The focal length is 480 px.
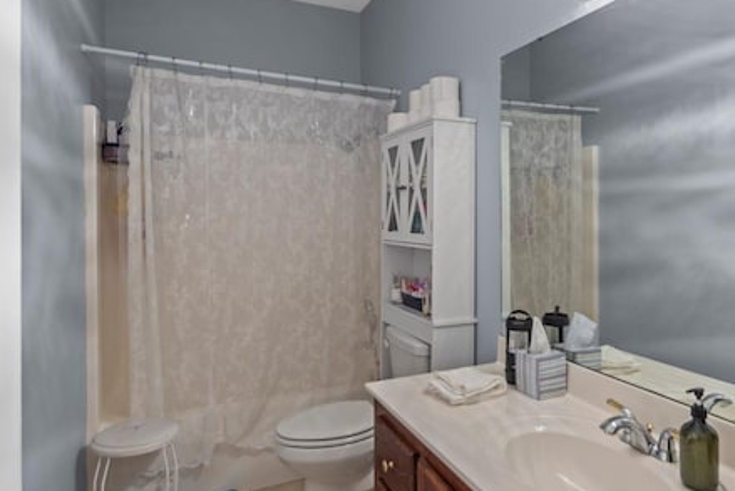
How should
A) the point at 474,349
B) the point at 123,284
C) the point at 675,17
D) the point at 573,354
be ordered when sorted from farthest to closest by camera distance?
1. the point at 123,284
2. the point at 474,349
3. the point at 573,354
4. the point at 675,17

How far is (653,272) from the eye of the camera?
46.6 inches

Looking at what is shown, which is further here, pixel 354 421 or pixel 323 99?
pixel 323 99

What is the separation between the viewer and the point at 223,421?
250 centimetres

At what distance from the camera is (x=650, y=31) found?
45.7 inches

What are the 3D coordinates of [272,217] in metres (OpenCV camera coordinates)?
(-0.47, -0.15, 2.51)

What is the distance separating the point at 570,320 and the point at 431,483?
659mm

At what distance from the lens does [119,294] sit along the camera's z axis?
241 cm

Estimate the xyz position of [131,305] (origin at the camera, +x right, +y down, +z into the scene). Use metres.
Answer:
(-1.05, 0.27, 2.30)

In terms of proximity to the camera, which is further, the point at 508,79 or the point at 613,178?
the point at 508,79

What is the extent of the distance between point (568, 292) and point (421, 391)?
55cm

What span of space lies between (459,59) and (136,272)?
1.71 m

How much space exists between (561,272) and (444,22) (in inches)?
49.9

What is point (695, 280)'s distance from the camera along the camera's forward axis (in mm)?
1071

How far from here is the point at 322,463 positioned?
197cm

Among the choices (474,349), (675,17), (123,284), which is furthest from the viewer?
(123,284)

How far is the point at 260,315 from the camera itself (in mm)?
2527

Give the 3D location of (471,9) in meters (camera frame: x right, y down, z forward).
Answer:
(0.43, -0.96, 1.89)

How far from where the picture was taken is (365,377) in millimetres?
2707

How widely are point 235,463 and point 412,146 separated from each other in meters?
1.80

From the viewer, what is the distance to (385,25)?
8.95 feet

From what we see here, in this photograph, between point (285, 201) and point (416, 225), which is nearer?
point (416, 225)

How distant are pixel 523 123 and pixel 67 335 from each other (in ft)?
5.89
